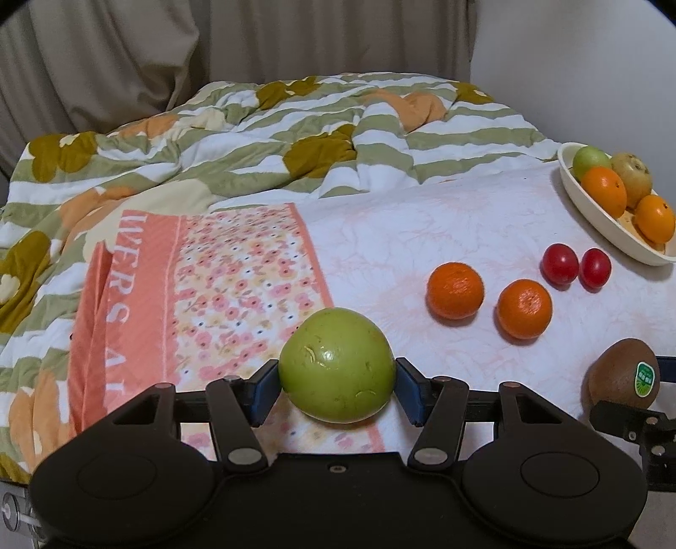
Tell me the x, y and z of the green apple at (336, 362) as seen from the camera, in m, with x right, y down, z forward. [0.000, 0.028, 0.125]
